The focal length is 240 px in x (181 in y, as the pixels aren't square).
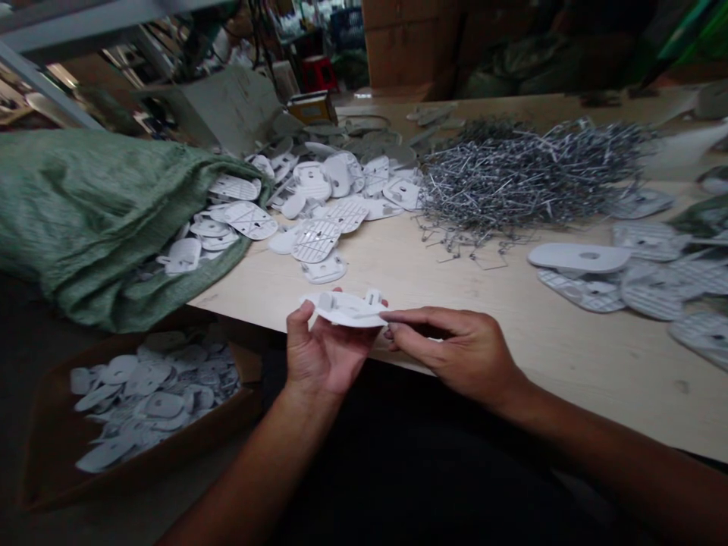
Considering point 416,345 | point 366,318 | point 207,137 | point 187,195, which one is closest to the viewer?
point 416,345

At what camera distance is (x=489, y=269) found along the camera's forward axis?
442 millimetres

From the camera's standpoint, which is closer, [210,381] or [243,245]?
[243,245]

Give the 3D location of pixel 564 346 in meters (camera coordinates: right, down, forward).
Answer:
(0.282, 0.137, 0.351)

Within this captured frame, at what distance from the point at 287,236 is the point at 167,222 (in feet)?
0.832

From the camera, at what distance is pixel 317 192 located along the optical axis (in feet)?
1.984

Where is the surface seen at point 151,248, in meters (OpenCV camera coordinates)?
(-0.444, -0.067, 0.482)

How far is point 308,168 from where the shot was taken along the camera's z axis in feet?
1.971

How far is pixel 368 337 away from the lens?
298 millimetres

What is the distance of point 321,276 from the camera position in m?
0.467

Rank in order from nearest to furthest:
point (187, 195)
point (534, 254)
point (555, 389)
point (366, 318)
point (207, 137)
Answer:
point (366, 318), point (555, 389), point (534, 254), point (187, 195), point (207, 137)

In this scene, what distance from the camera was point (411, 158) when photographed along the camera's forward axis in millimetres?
637

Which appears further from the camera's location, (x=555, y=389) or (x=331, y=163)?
(x=331, y=163)

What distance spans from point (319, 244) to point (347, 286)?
13.4cm

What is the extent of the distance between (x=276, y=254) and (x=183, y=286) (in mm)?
205

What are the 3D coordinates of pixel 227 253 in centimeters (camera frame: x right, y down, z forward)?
(-30.5, -5.8, 52.5)

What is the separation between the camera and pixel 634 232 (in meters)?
0.452

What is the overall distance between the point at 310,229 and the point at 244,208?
0.190 metres

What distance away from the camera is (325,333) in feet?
1.008

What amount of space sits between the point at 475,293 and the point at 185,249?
614 mm

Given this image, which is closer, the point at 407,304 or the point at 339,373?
the point at 339,373

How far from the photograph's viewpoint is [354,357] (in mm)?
279

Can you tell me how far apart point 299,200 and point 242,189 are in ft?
0.508
